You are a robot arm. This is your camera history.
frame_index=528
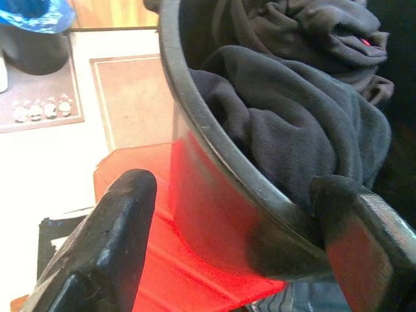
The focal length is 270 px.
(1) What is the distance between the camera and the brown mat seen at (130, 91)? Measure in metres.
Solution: approx. 1.096 m
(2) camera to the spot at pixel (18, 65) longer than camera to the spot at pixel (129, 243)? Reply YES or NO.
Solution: YES
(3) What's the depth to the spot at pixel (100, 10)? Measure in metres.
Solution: approx. 1.113 m
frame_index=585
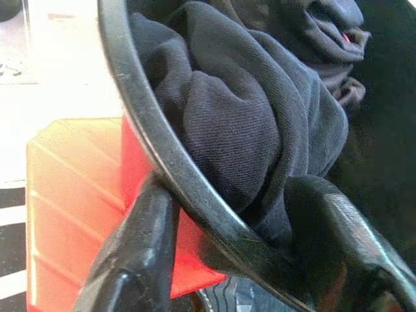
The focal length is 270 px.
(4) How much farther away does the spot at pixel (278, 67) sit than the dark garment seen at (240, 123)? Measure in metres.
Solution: approx. 0.021 m
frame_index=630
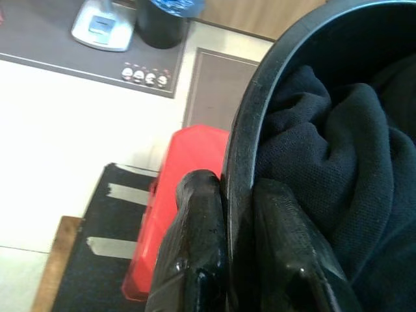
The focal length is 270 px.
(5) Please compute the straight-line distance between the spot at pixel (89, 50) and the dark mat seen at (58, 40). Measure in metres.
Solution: approx. 0.118 m
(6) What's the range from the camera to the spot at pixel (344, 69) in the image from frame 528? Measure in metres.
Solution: approx. 0.208 m
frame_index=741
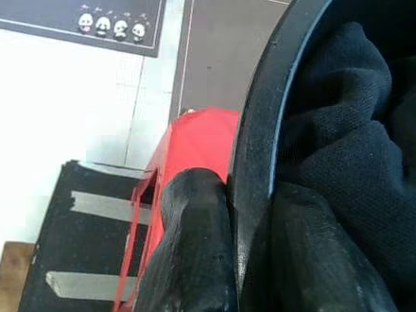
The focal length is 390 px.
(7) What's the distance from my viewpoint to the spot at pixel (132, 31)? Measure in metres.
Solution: approx. 1.021 m
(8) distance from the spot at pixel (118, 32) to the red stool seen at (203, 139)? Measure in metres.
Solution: approx. 0.691 m
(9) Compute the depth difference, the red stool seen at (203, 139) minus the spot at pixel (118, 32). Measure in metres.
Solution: approx. -0.573 m
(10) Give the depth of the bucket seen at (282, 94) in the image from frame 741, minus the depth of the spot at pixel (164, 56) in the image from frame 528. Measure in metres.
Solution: -0.040 m
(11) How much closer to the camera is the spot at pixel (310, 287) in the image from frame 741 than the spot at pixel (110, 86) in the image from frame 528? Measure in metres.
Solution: 1.022 m
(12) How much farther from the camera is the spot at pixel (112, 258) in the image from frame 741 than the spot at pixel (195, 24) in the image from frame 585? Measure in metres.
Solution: 0.598 m
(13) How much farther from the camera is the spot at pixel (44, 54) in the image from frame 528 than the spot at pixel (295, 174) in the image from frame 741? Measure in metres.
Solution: 0.891 m
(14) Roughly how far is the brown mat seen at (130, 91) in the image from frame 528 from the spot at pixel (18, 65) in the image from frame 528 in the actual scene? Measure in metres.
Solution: approx. 0.433 m
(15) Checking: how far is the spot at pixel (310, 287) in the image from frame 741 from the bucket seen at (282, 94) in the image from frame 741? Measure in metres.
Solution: approx. 0.048 m
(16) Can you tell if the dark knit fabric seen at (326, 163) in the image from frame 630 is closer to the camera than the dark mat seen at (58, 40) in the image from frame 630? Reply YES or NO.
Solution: YES
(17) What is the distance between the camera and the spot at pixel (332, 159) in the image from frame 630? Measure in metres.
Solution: approx. 0.100 m
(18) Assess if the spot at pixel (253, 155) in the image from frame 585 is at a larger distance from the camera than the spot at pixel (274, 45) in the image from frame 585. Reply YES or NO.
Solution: NO
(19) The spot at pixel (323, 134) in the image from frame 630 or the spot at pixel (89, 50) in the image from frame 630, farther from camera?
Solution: the spot at pixel (89, 50) in the image from frame 630
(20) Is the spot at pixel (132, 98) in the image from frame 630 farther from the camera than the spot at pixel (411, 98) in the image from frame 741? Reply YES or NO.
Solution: YES
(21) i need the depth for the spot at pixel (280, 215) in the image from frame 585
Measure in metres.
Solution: approx. 0.100 m
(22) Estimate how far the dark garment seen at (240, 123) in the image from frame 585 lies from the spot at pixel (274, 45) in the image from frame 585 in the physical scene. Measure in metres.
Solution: approx. 0.064 m
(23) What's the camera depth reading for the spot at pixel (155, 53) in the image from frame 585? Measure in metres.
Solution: approx. 0.123 m
